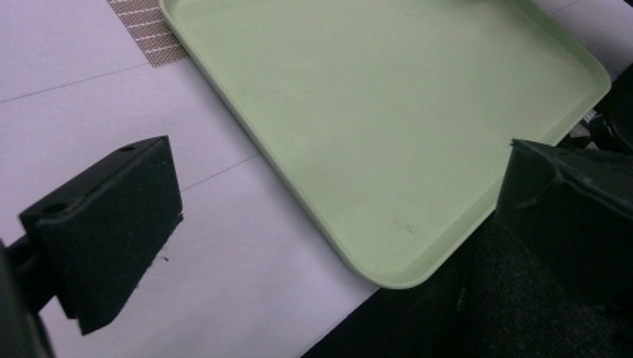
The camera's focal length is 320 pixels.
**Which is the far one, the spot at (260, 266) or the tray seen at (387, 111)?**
tray seen at (387, 111)

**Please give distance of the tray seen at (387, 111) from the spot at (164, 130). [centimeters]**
15.4

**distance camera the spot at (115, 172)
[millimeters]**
67

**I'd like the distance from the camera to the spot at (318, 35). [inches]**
10.2

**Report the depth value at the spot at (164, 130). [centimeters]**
19.1

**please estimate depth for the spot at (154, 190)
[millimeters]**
77

